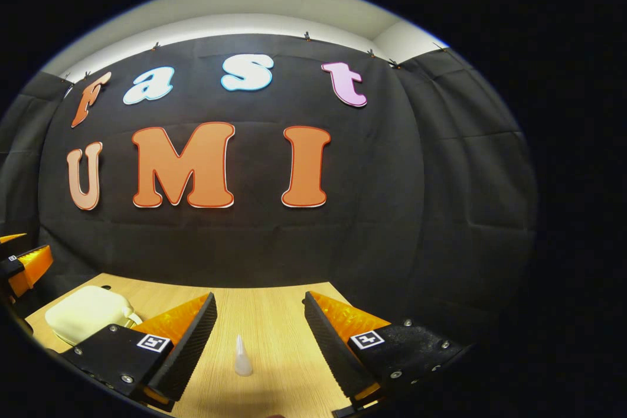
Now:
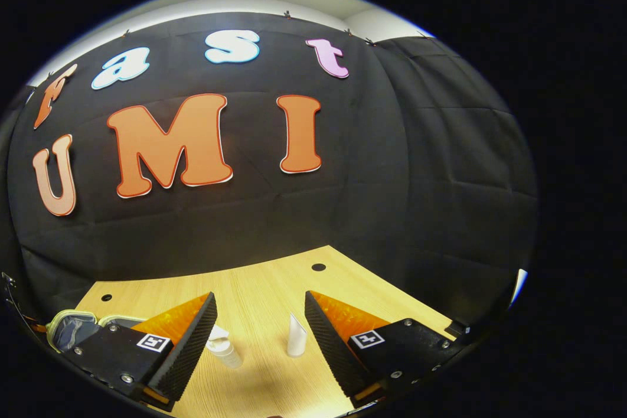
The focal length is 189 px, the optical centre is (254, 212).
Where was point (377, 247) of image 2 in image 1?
[379, 289]
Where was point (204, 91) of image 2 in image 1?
[216, 118]
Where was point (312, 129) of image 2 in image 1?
[318, 162]
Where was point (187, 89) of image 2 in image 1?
[201, 115]
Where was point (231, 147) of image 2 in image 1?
[235, 176]
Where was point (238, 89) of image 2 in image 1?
[247, 118]
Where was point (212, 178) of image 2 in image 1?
[214, 203]
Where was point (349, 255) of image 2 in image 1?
[348, 295]
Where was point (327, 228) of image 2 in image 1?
[327, 265]
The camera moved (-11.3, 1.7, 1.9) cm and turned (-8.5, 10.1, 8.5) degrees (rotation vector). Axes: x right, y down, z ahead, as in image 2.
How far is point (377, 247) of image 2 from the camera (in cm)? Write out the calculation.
Same point in image 1: (379, 289)
Lens distortion: too large to triangulate
Estimated depth ≈ 72.6 cm
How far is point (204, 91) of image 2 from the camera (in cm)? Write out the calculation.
Same point in image 1: (216, 118)
Lens distortion: too large to triangulate
Estimated depth ≈ 41.9 cm
